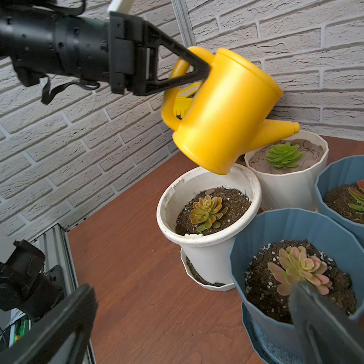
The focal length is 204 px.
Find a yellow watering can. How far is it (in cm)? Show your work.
Position in the image: (224, 110)
Opposite edges: (174, 130), (268, 75)
Apparent size = sqrt((268 - 174)^2 + (130 - 75)^2) = 109 px
Actual size ≈ 12.3 cm
Distance = focal length * actual size / apparent size = 204 * 12.3 / 109 = 23.0 cm
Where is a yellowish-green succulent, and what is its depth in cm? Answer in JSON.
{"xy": [206, 211], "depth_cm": 33.8}
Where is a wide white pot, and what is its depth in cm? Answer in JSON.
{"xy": [208, 249], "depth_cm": 28.0}
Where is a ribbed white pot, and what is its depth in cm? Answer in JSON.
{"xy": [285, 182], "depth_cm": 33.4}
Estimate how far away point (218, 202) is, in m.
0.350
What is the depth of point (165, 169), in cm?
74.0
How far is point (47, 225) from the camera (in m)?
0.697
